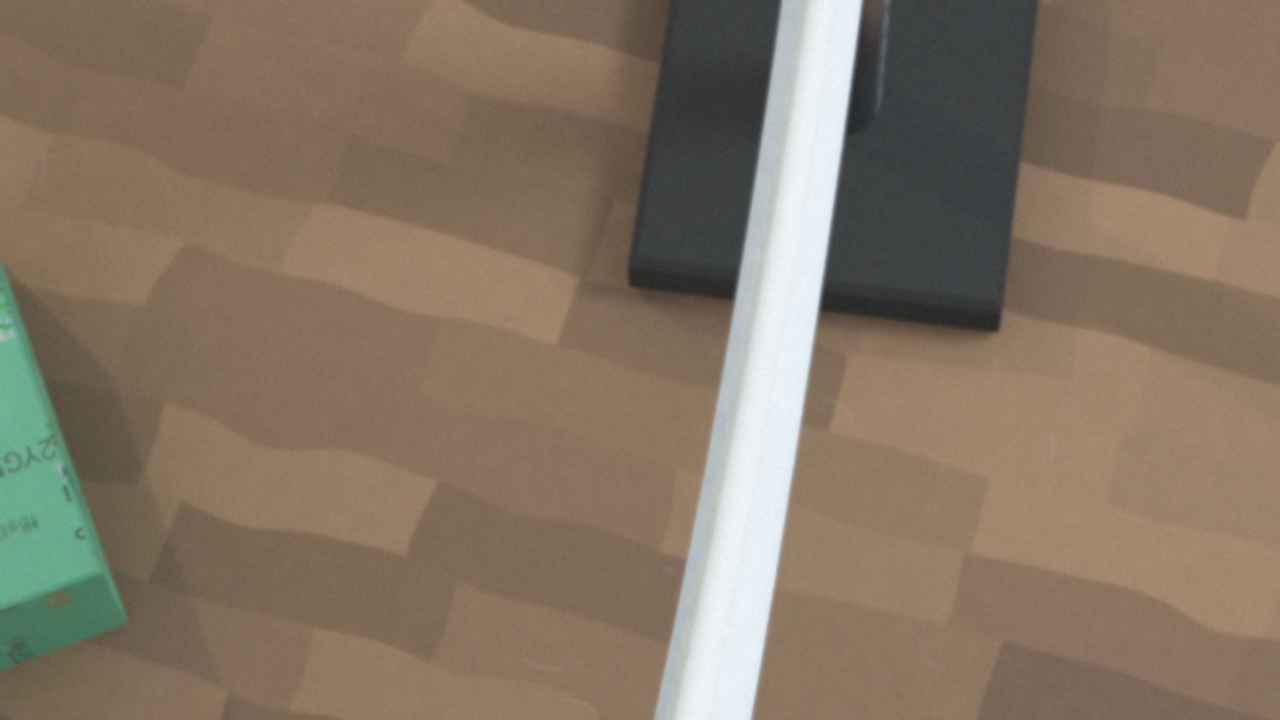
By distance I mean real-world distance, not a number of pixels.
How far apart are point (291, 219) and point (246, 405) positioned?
4.7cm

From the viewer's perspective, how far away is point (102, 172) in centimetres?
79.7

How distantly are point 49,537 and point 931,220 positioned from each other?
206 mm

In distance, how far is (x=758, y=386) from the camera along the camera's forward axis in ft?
1.74

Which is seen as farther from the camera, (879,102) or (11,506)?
(879,102)

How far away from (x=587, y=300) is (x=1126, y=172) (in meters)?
0.13

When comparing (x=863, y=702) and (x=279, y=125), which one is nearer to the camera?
(x=863, y=702)

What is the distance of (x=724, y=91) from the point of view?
2.573 ft

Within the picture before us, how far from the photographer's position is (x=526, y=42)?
80.7 centimetres

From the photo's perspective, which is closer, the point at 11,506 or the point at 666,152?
the point at 11,506

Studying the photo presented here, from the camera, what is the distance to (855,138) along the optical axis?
779 millimetres

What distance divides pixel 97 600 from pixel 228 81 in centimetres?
13.7

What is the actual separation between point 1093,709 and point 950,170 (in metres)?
0.12

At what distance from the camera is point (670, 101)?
78.4 centimetres

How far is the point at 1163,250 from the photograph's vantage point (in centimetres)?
78.3

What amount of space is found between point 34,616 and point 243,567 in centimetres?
5.1

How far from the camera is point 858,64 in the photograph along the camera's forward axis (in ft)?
2.46

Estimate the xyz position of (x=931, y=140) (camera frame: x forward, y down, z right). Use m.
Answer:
(0.778, -0.049, 0.066)

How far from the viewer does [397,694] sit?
29.40 inches

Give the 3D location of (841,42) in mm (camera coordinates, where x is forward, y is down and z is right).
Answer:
(602, -55, 35)

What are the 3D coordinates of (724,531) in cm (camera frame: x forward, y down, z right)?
(50.0, 2.5, 1.2)
